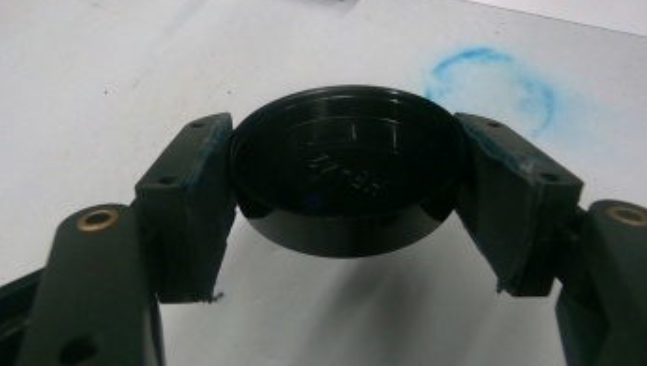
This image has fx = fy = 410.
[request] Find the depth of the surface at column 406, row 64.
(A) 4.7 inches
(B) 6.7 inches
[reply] B
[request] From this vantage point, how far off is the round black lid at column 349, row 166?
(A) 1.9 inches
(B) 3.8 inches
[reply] B
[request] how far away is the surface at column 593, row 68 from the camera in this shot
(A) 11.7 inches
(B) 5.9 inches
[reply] B
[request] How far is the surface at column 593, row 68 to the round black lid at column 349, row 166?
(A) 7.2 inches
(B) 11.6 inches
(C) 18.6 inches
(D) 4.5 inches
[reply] D
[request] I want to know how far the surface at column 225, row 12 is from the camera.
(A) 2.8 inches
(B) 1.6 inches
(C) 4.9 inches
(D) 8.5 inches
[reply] D
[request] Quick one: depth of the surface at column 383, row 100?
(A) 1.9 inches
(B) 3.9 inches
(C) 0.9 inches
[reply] B
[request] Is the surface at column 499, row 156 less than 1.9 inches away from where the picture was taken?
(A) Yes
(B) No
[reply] B
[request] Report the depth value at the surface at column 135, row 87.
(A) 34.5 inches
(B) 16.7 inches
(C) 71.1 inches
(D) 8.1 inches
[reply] D
